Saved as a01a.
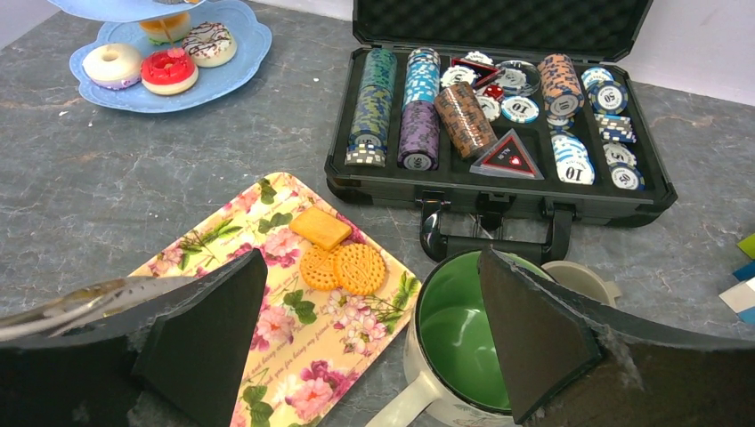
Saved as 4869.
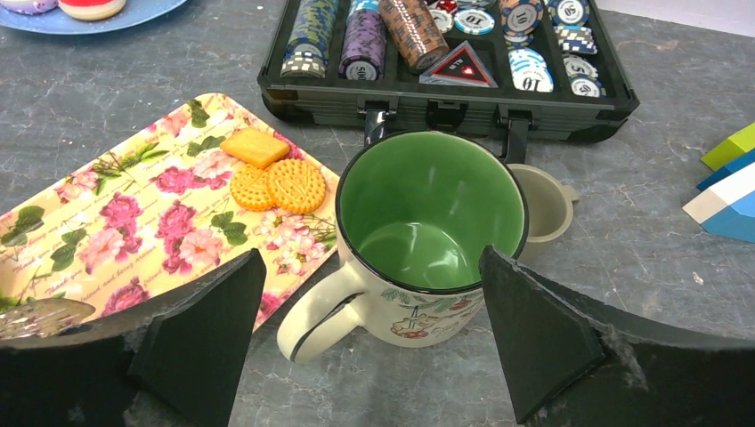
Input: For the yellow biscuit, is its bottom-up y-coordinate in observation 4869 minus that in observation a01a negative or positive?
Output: positive
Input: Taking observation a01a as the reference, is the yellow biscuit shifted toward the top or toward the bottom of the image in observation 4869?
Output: toward the top
